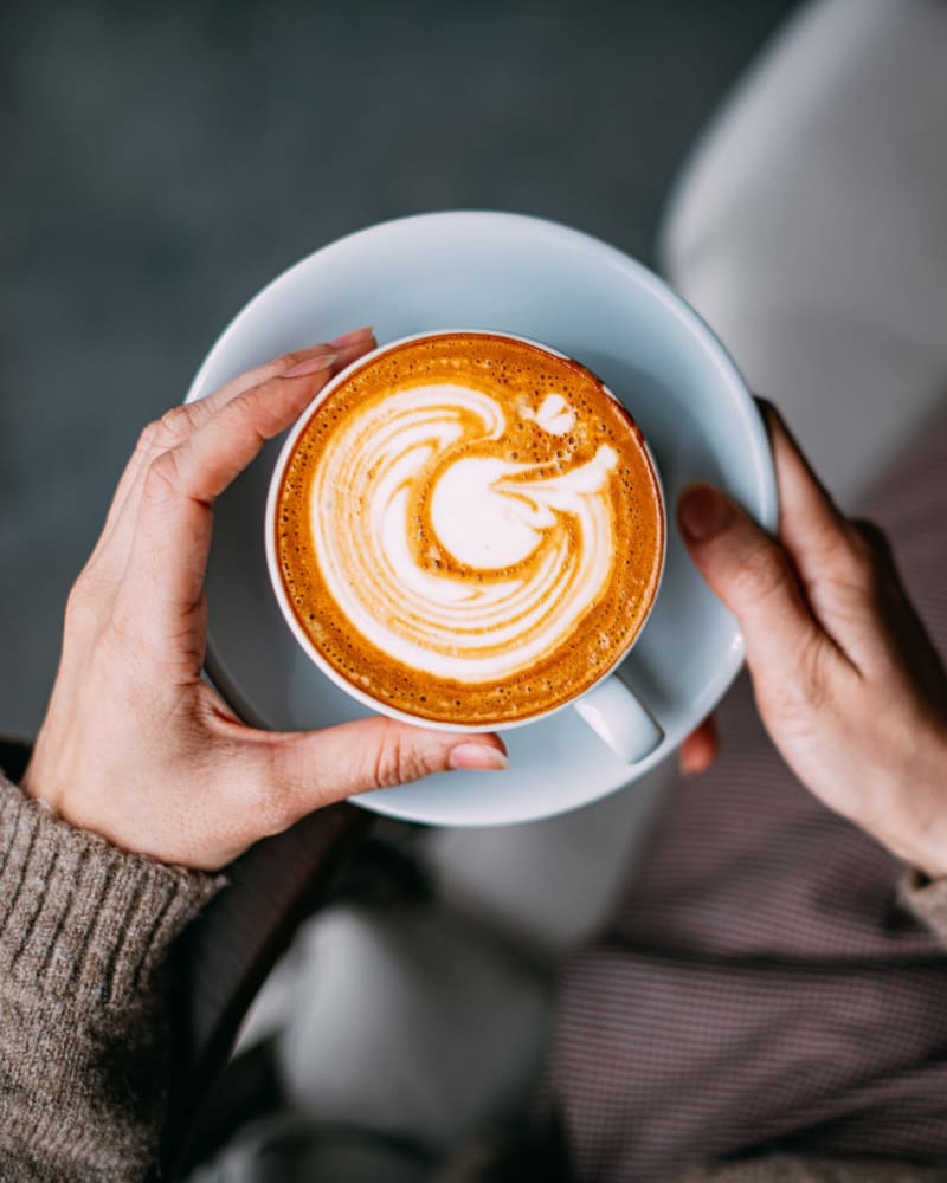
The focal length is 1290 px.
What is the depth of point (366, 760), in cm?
30.7
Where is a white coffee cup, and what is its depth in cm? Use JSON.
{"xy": [591, 702], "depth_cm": 30.6}
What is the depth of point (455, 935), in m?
0.440
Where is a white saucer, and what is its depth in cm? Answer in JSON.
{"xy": [585, 330], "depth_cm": 33.7}
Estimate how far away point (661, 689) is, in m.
0.345
